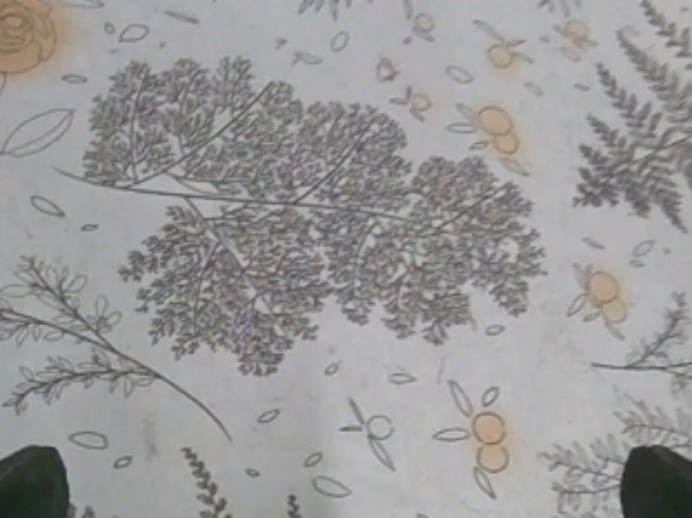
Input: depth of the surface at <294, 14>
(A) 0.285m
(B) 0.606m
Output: A
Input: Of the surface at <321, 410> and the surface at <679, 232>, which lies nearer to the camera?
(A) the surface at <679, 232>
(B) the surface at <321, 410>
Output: B
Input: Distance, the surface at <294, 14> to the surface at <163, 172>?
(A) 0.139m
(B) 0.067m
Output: B
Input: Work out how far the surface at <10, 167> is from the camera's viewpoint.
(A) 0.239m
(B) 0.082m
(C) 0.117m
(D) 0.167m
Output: A
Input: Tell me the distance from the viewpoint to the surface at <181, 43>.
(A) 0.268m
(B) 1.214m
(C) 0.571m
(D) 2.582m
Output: A
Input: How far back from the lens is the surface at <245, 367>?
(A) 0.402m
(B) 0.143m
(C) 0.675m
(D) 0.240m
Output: D
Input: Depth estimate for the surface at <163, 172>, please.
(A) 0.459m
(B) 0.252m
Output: B
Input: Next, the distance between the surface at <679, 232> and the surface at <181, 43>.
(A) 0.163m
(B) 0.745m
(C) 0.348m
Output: A
